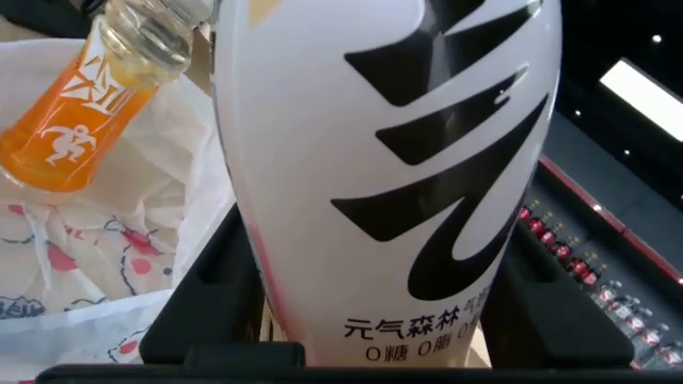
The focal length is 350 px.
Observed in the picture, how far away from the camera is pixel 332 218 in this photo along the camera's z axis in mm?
61

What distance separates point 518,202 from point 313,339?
5.3cm

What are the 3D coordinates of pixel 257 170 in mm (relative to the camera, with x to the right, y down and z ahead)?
(-14, -4, 60)

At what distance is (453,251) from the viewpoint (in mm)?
68

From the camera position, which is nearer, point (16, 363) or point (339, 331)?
point (339, 331)

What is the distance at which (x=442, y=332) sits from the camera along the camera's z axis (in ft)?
0.26

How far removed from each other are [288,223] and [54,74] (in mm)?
344

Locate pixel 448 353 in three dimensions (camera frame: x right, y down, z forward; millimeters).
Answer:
(27, 40, 86)

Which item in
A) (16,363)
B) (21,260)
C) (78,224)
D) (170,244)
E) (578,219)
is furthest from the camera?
(578,219)

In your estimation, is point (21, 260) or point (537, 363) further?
point (21, 260)

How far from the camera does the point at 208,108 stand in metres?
0.37

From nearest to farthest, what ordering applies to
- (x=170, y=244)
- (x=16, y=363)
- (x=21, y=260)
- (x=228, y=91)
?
(x=228, y=91) < (x=16, y=363) < (x=21, y=260) < (x=170, y=244)

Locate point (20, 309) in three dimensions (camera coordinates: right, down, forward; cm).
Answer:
(-20.8, 7.8, 22.7)

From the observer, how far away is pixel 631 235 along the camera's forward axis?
191.8cm

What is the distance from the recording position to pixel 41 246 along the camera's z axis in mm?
272

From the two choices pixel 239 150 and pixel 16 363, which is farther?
pixel 16 363

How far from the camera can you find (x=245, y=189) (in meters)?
0.06

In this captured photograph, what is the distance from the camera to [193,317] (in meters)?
0.07

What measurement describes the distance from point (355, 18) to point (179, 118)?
0.37 meters

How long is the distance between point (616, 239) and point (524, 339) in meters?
2.37

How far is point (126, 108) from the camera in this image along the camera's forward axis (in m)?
0.29

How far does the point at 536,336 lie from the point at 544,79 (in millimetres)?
49

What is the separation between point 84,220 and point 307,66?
1.181 ft
